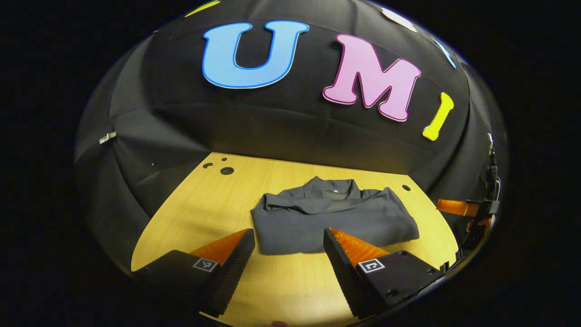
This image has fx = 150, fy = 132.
1. What depth does the camera see the yellow wooden table at [204, 209] at (meters)?
0.348
2. What depth does the camera see pixel [264, 216] at (meters)?
0.355
3. What depth does the camera see the grey shirt at [333, 218] at (meters)?
0.376
